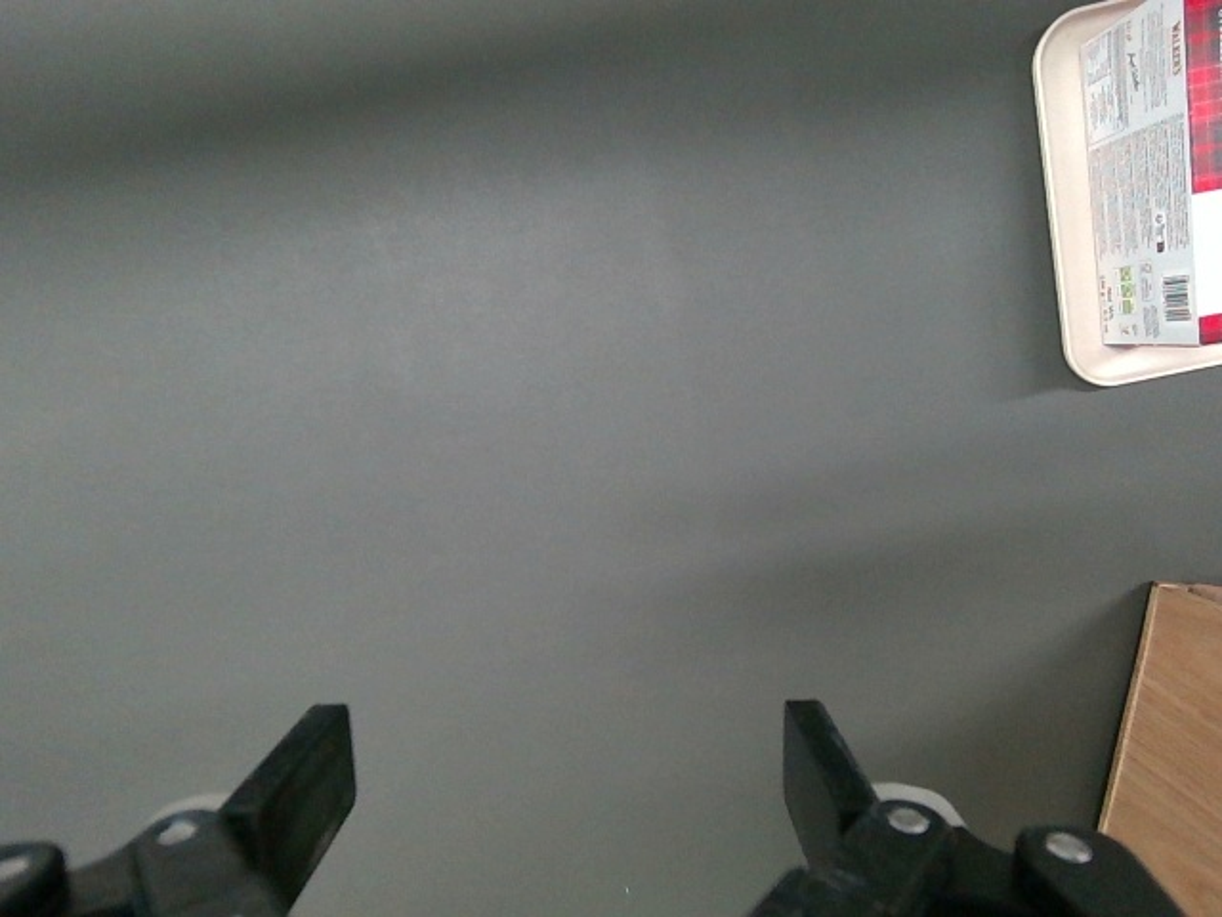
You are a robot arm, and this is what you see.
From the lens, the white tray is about 50 cm away.
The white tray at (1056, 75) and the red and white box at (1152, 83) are 8 cm apart.
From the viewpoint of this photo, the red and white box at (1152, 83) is 43 cm away.
